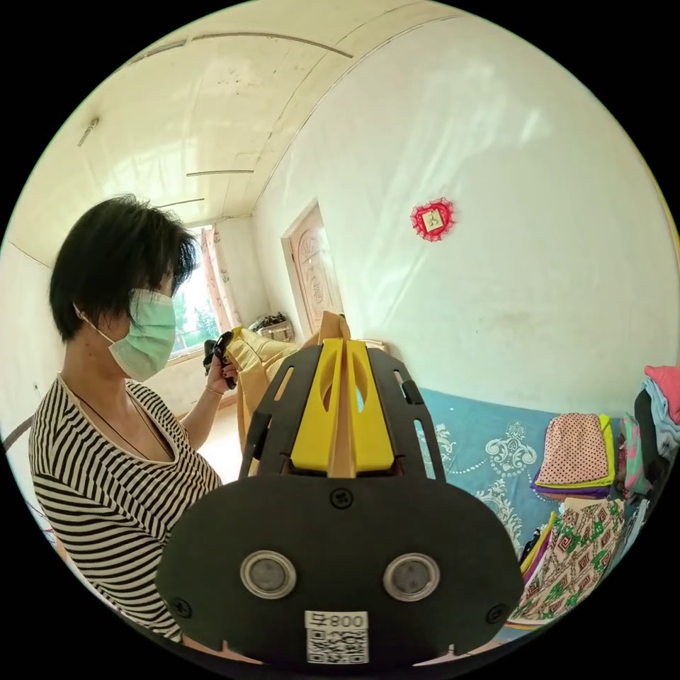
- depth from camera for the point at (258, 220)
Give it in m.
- 2.764 m
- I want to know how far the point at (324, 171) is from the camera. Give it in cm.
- 130.6 cm
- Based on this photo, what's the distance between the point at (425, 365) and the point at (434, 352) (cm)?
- 13.2 cm
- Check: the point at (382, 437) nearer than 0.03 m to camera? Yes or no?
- no
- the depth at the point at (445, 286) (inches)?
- 38.3 in
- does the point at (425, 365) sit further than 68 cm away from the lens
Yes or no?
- yes
